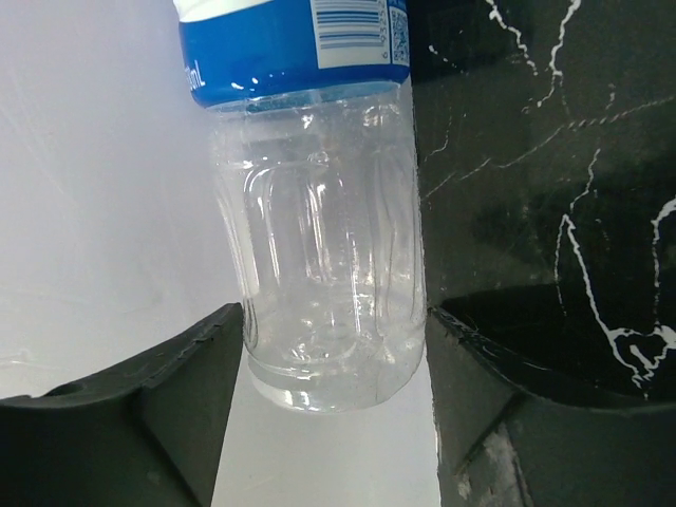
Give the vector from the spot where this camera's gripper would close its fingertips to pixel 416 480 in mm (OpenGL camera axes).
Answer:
(41, -94, -59)

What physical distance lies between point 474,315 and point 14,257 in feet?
0.48

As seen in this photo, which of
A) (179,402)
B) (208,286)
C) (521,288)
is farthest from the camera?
(208,286)

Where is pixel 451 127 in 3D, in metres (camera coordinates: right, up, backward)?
(0.032, 0.038, -0.119)

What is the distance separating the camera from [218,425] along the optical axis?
0.351ft

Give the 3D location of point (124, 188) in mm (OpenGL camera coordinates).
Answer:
(-71, 23, -134)

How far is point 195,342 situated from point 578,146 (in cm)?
9.9

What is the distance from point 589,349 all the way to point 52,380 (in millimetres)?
166

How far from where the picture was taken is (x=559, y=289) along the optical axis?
10.4cm

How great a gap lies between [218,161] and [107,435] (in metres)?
0.10

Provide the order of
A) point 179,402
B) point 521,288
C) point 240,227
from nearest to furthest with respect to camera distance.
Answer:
point 179,402 → point 521,288 → point 240,227

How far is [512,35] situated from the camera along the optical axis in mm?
94

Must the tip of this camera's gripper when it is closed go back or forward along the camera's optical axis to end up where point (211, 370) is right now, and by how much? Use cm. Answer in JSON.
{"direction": "back", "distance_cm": 4.8}

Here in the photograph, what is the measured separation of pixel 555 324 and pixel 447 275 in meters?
0.04

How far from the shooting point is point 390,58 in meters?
0.11

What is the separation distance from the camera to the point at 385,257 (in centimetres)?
13.4

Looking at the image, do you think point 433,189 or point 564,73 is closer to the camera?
point 564,73

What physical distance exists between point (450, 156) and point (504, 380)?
0.229ft

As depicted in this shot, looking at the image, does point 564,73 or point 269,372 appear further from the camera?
point 269,372

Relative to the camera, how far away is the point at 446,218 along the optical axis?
13.2 cm

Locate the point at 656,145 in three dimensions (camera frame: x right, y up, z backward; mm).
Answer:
(60, 21, -77)

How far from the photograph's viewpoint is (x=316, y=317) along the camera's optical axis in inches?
5.33

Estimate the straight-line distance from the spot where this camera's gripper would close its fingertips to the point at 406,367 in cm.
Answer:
3.3

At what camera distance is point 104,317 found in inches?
5.59

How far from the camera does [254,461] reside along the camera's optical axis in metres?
0.19

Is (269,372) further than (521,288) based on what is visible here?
Yes

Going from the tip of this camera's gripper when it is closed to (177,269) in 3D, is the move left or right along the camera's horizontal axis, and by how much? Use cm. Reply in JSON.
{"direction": "left", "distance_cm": 5.7}
